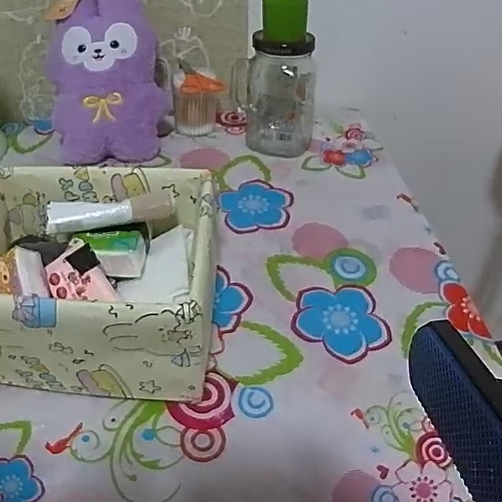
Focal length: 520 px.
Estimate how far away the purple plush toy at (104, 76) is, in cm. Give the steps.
Physical size: about 12.2 cm
Endpoints: (54, 86), (154, 68)
Apparent size = sqrt((154 - 54)^2 + (86 - 68)^2) = 102 px
Distance from the camera = focal length * physical size / apparent size = 520 * 12.2 / 102 = 62.2 cm
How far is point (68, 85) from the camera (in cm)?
59.5
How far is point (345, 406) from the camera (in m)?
0.32
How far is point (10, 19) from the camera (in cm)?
65.9
